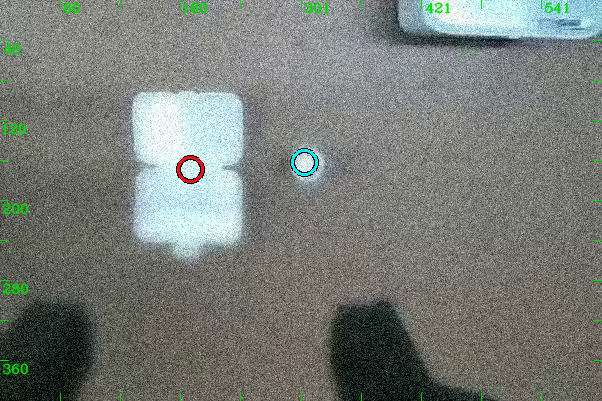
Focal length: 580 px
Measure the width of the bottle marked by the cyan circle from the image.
About 0.039 metres across.
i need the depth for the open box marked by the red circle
Around 0.587 metres.
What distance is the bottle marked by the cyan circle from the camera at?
0.552 metres from the camera.
